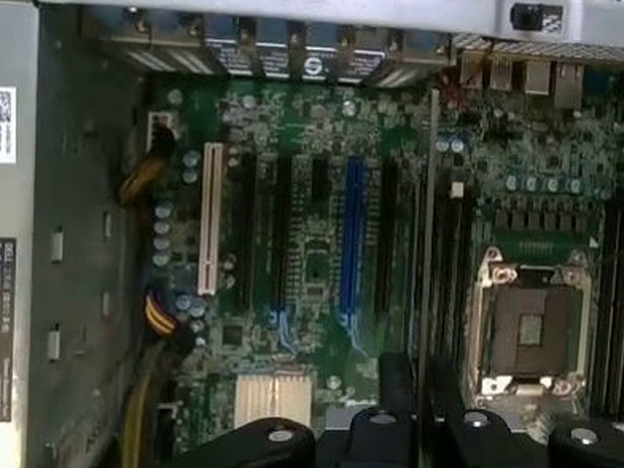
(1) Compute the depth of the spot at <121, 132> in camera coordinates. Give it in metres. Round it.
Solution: around 0.33 m
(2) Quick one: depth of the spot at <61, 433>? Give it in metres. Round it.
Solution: around 0.27 m
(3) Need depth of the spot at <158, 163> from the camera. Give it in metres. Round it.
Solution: around 0.30 m
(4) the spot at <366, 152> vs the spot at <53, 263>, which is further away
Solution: the spot at <366, 152>
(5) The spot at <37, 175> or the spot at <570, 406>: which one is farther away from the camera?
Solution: the spot at <570, 406>
